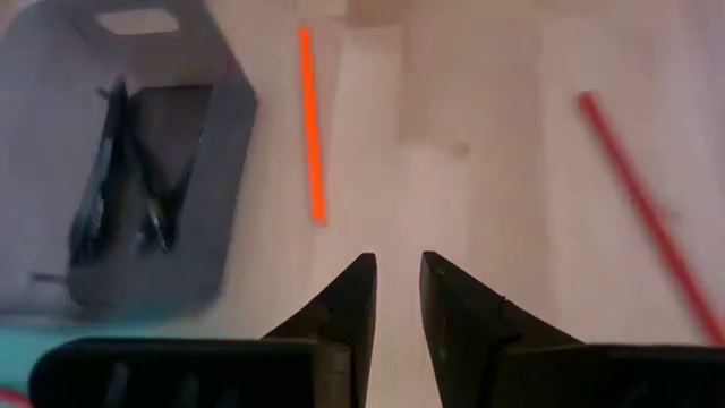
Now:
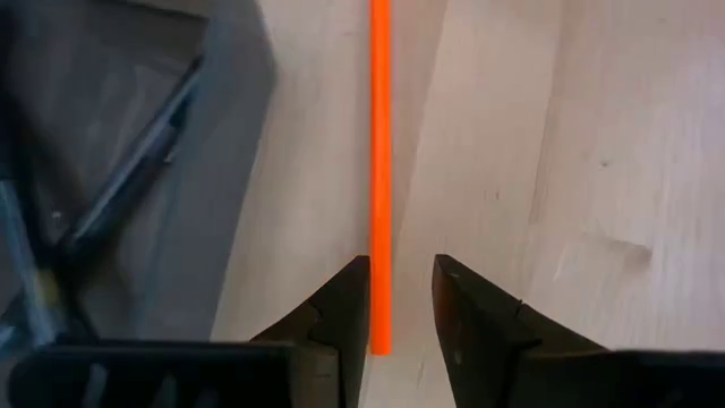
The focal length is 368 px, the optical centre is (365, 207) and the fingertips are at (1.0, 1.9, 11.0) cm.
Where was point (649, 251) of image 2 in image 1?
[467, 145]
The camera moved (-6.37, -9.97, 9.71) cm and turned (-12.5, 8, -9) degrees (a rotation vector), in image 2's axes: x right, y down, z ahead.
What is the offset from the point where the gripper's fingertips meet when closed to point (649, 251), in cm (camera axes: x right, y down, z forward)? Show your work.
Match in image 1: (467, 145)
Lens distortion: small
With the camera's turn undone = (467, 145) rotated by (12.5, -8, 9) degrees = (433, 75)
Disparity in x = 433 − 649 = -216 px
Pixels from centre = 433 − 365 = 68 px
Depth = (focal length × move right − pixels from centre × move ahead) ÷ disparity = (368 × (-6.37) − 68 × 9.71) ÷ (-216) = (-2344.16 − 660.28) ÷ (-216) = -3004.44 ÷ (-216) = 13.9 cm
Right of the camera ≈ 10.9 cm
Down from the camera ≈ 1.7 cm
From the fingertips = (right, down, depth) − fingertips = (10.9, 1.7, 13.9) − (1.0, 1.9, 11.0) = (9.9, -0.2, 2.9) cm
Between the fingers? no
